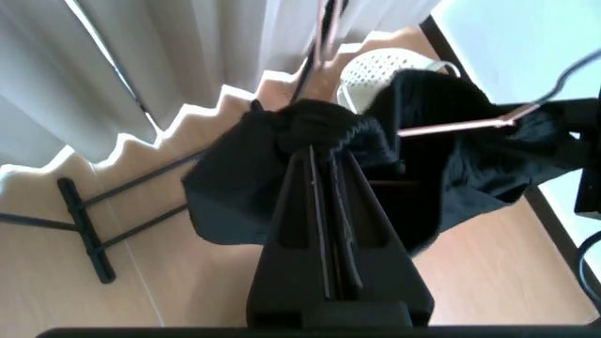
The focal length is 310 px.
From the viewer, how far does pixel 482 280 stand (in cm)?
133.8

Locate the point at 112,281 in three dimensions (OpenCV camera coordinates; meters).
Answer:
(-0.641, 0.382, 1.044)

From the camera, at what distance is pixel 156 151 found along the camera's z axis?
1.173 metres

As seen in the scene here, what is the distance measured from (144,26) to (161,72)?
8.24 inches

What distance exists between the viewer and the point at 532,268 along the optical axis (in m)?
1.402

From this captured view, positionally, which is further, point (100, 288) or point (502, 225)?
point (502, 225)

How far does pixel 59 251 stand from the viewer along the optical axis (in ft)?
3.385

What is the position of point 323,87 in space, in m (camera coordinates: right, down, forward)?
(0.114, -0.377, 1.395)

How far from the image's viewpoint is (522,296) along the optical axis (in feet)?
4.456

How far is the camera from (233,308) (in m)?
1.111

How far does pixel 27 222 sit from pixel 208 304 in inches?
23.71

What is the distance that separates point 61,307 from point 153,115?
70.3cm

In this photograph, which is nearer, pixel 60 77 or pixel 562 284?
pixel 60 77

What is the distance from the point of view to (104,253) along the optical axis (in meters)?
1.057

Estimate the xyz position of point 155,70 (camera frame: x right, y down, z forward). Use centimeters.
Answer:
(-40.8, -28.5, 86.9)

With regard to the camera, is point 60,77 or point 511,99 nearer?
point 60,77

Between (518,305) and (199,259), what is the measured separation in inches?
54.54

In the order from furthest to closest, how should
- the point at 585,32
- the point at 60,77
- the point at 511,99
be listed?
the point at 511,99 > the point at 585,32 > the point at 60,77

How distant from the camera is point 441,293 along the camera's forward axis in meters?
1.286

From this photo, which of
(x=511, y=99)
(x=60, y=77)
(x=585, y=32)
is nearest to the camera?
(x=60, y=77)

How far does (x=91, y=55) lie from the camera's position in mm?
699

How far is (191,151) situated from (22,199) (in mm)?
579

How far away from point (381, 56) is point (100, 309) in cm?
135.6
